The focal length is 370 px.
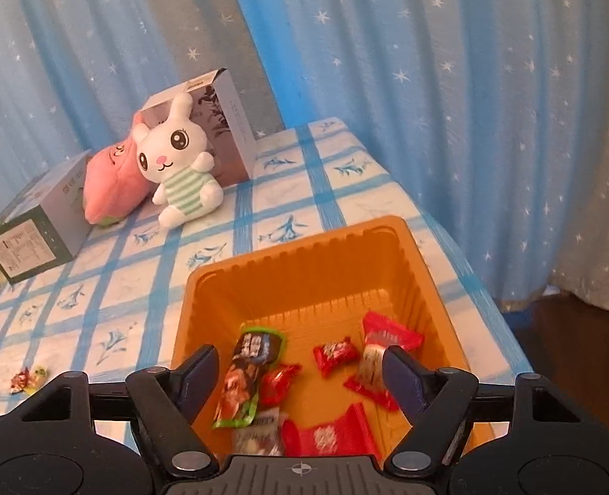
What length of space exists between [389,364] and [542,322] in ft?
4.070

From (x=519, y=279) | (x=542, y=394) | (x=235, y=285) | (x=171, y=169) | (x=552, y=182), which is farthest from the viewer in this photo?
(x=519, y=279)

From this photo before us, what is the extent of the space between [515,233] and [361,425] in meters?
0.886

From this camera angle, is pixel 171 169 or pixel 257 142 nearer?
pixel 171 169

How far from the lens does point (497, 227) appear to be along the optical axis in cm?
91.5

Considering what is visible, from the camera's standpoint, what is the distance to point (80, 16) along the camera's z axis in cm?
64.5

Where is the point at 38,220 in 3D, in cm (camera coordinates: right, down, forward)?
(-48.1, -5.5, 56.0)

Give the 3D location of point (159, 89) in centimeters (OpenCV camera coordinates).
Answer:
(-34.9, -38.4, 80.7)

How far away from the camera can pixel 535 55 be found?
0.623 meters

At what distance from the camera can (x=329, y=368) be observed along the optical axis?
0.308 metres

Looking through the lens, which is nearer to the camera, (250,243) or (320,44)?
(250,243)

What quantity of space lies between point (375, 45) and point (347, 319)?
1.879ft

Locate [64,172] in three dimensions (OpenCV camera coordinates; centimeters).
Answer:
(-50.4, -16.2, 66.6)

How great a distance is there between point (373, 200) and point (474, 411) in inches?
16.69

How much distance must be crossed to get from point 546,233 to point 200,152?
0.932 metres

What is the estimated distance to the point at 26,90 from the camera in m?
0.742

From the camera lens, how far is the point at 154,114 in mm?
563

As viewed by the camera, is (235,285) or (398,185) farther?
(398,185)

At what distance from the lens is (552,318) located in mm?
1061

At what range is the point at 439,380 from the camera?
92 millimetres

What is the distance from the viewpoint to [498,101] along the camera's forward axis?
2.308 feet

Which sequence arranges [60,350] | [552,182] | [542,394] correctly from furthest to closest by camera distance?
[552,182] > [60,350] > [542,394]

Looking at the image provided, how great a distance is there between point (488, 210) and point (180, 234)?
29.04 inches
